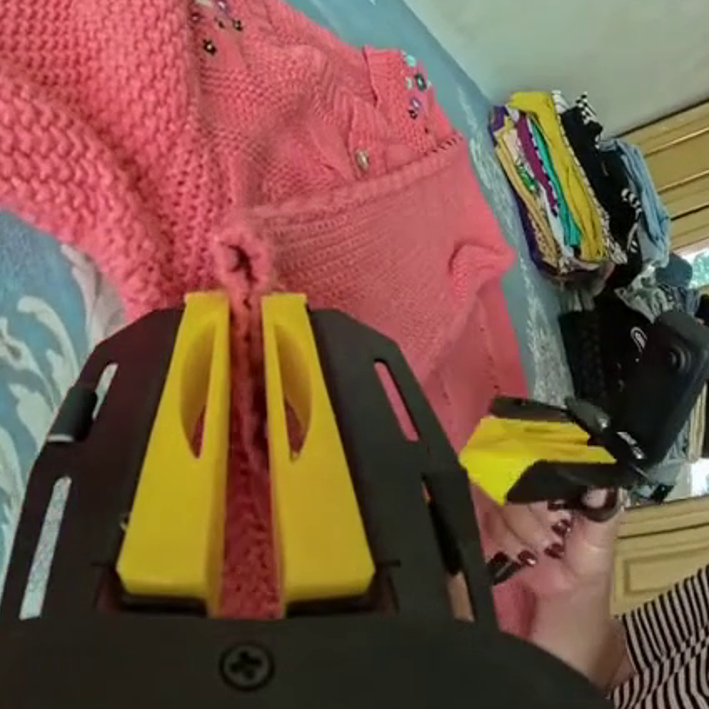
Less than 110 millimeters between the lens and the spot at pixel (127,439)? Return a boolean.
true

Looking at this photo, what's the depth of the spot at pixel (219,154)?
Its depth is about 220 millimeters.

is the spot at pixel (499,75) behind the spot at pixel (112,130) depth-wise
Return a boolean.
true

The spot at pixel (322,457) is how far from the spot at pixel (316,42)?
That's roughly 424 millimeters.

Hey, which is nearer the camera, the spot at pixel (316,42) or the spot at pixel (569,266)?
It looks like the spot at pixel (316,42) is nearer.

the depth at the spot at pixel (322,457)?
83 millimeters.

